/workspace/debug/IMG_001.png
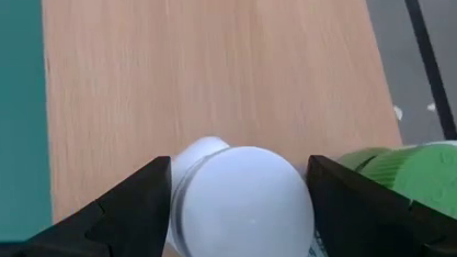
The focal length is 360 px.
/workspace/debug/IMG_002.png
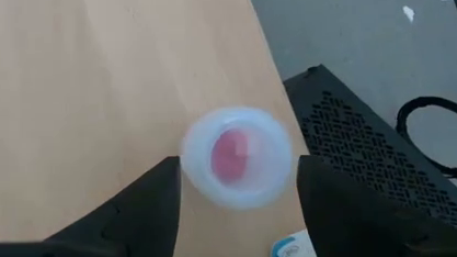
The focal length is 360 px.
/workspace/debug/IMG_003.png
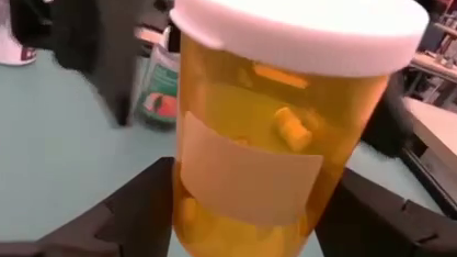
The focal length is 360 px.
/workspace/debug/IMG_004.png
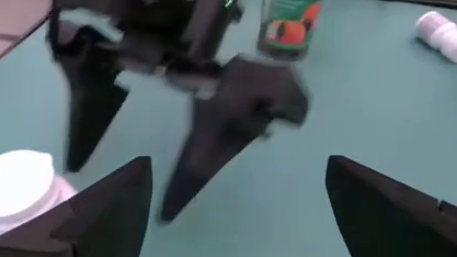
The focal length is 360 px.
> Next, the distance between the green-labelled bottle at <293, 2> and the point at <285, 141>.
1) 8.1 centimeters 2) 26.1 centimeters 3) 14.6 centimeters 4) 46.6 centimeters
3
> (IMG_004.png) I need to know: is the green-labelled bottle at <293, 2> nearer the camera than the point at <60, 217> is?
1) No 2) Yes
1
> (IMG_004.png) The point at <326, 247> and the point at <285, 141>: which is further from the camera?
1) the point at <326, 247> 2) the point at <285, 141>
2
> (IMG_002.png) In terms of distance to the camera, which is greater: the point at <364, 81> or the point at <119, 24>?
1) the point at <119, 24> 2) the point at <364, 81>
2
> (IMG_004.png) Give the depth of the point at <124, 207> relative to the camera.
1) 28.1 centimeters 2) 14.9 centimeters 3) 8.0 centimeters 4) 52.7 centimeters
3
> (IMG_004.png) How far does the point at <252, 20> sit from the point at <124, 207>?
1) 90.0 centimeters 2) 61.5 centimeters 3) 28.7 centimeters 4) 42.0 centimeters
4
